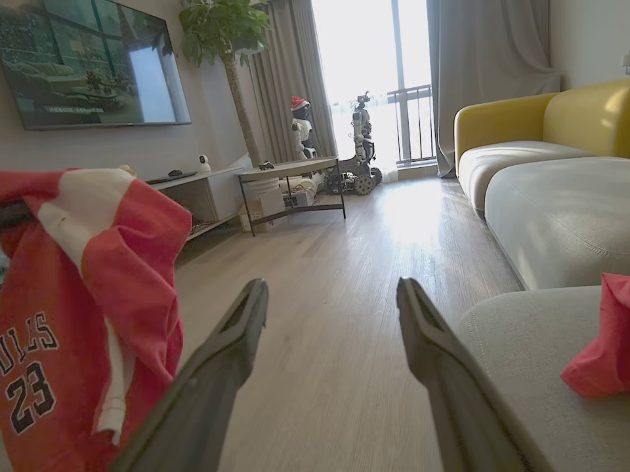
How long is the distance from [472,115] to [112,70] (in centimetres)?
254.0

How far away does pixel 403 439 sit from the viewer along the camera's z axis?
65.2 centimetres

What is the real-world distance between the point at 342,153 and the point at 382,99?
2.467ft

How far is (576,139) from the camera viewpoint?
1724 millimetres

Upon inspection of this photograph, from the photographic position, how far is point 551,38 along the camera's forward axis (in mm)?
2766

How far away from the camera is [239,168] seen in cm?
260.2

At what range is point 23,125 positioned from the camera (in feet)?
5.253

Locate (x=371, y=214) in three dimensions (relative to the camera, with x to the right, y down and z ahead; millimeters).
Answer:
(422, -159, 2426)

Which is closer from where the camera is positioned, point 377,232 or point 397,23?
point 377,232

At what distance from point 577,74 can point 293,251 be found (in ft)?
8.236

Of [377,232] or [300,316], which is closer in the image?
[300,316]

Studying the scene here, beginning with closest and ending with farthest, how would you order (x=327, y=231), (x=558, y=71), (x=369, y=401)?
(x=369, y=401), (x=327, y=231), (x=558, y=71)

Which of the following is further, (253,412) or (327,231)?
(327,231)

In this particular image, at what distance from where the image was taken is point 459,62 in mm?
3081

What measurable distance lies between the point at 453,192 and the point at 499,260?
1403 millimetres

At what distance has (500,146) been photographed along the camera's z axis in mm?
2071

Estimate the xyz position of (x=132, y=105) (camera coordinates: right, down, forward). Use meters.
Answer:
(-1.176, -0.844, 2.140)

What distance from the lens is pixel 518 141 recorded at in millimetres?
2182

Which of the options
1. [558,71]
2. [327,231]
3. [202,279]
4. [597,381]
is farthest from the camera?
[558,71]

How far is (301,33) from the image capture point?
137.01 inches

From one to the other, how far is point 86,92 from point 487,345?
2.319m

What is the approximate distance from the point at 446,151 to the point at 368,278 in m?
2.357

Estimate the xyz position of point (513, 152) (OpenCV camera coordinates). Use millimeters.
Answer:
(1079, -455, 1715)
